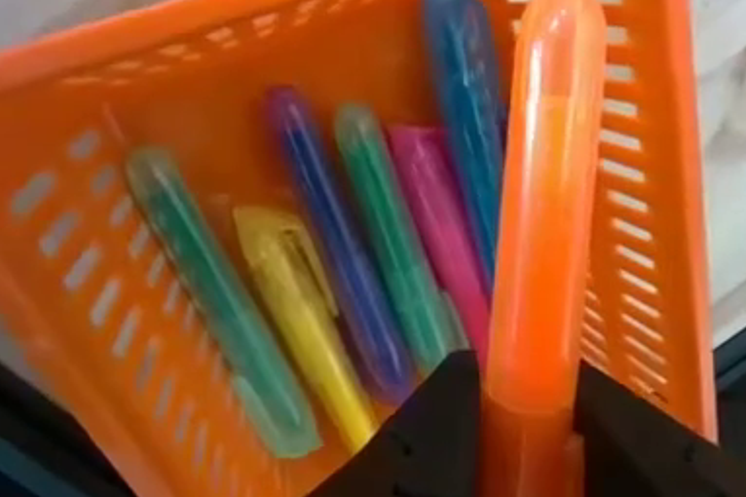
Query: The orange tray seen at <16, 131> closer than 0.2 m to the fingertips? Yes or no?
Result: Yes.
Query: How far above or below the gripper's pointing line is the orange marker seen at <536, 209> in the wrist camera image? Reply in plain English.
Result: To line the gripper up with the orange marker seen at <536, 209> in its own frame, it must move 0.036 m up.
